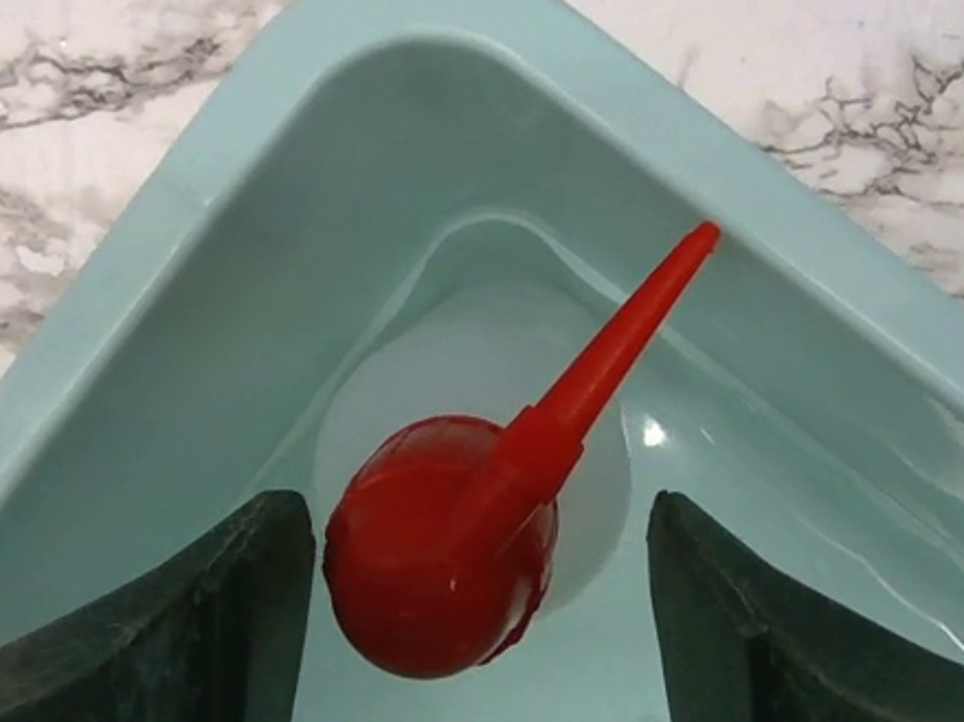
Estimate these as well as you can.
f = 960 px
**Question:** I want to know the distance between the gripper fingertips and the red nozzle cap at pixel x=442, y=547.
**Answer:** around 26 mm

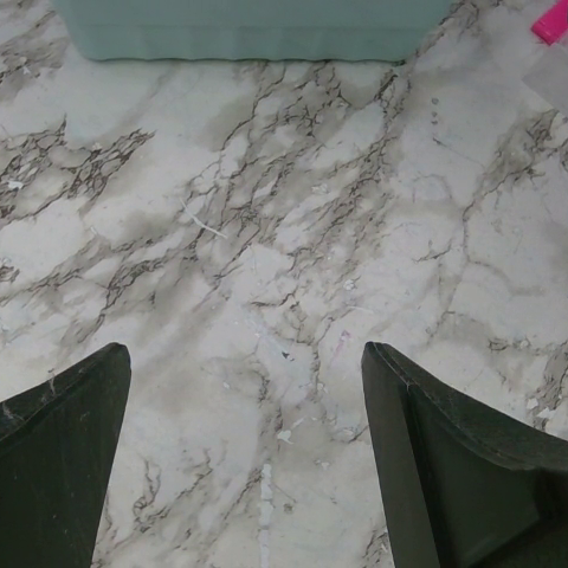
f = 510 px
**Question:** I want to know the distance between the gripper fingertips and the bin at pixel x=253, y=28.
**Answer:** around 260 mm

